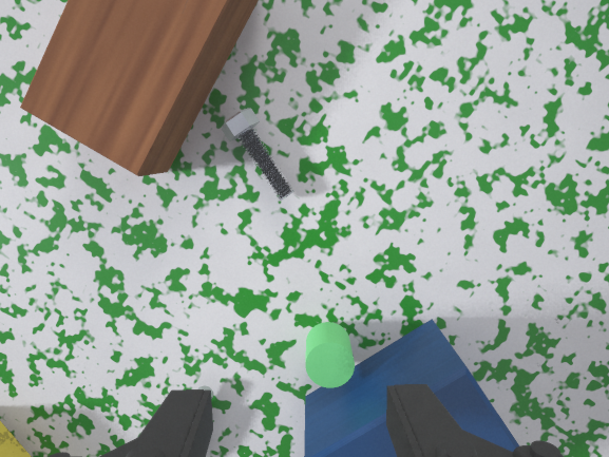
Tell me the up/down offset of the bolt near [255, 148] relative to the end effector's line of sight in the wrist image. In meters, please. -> up 0.061 meters
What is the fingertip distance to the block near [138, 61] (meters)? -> 0.093 meters
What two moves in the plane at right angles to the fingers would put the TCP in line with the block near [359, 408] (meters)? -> right 0.017 meters, down 0.010 meters
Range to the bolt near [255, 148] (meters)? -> 0.128 meters
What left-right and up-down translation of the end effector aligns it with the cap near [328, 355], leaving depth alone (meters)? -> right 0.009 meters, up 0.001 meters
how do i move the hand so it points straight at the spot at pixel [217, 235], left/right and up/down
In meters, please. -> left 0.026 meters, up 0.034 meters
